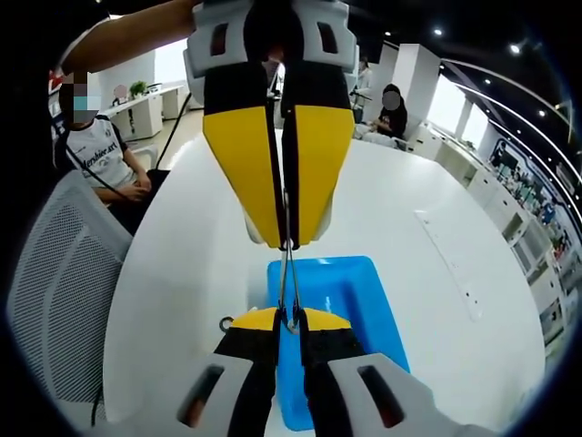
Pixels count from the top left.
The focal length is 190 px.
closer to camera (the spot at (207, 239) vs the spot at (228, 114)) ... the spot at (228, 114)
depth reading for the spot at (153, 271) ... 205 mm
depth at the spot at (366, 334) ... 186 mm
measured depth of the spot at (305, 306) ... 212 mm
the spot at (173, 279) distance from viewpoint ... 205 mm
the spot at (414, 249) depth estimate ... 309 mm
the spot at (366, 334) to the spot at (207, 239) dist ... 248 mm
